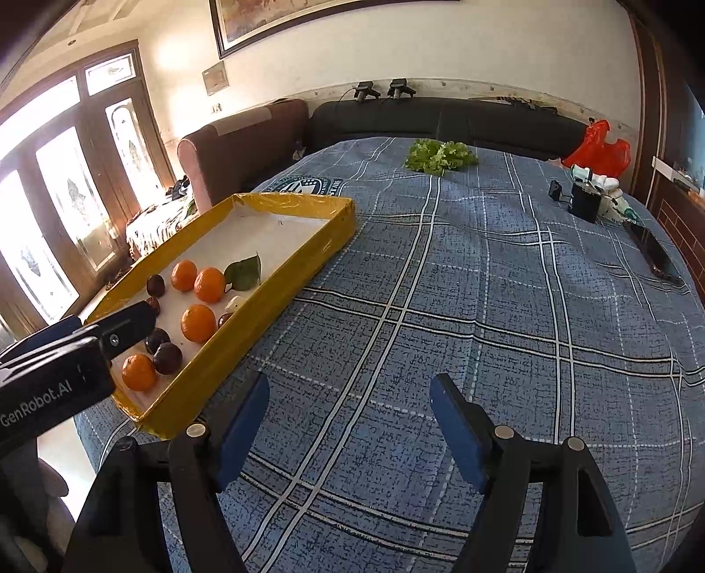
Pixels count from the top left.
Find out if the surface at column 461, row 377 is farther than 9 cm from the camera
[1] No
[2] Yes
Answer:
[2] Yes
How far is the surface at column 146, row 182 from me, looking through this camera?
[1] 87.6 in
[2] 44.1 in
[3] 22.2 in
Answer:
[1] 87.6 in
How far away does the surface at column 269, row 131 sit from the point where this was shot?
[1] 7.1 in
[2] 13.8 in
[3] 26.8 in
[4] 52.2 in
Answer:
[4] 52.2 in
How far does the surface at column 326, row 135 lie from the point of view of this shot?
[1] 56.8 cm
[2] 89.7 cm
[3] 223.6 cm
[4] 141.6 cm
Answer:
[4] 141.6 cm
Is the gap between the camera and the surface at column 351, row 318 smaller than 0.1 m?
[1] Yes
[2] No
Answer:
[2] No
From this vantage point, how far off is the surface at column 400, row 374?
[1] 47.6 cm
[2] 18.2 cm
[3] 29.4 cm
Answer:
[2] 18.2 cm
